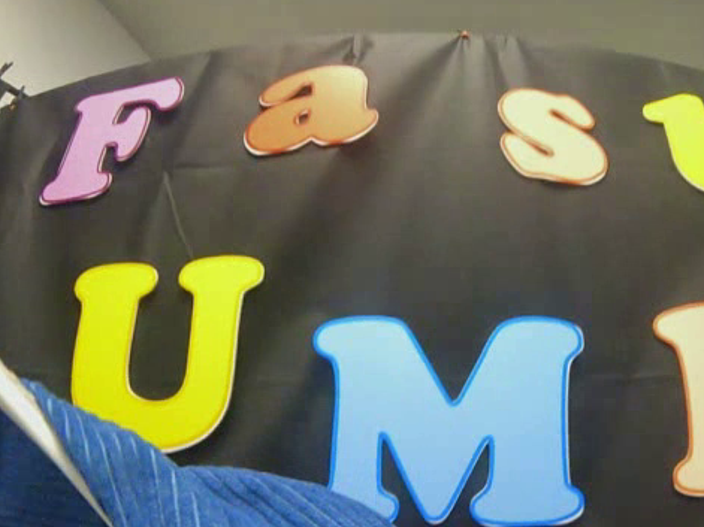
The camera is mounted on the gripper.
**Determine whether the spot at pixel (689,290) is positioned at a distance of less than 1000 mm from the camera. (Y/N)**
Y

**Determine whether the spot at pixel (392,45) is positioned at a distance of less than 400 mm from the camera. (Y/N)**
N

**Determine whether the spot at pixel (612,193) is positioned at a distance of less than 260 mm from the camera. (Y/N)**
N

